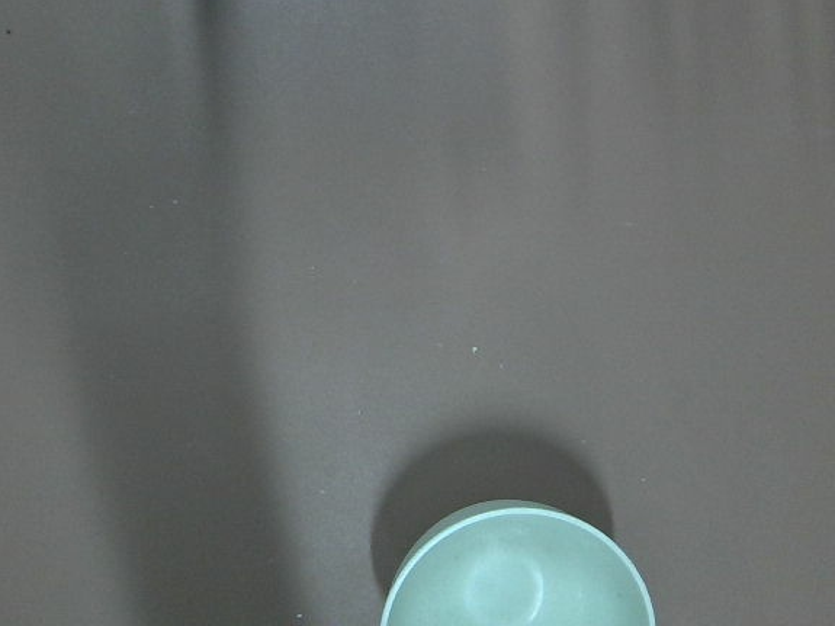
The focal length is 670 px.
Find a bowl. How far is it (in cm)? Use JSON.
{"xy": [504, 561], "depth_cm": 36.9}
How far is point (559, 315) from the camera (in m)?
0.373
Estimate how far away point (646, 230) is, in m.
0.373
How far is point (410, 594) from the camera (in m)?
0.340
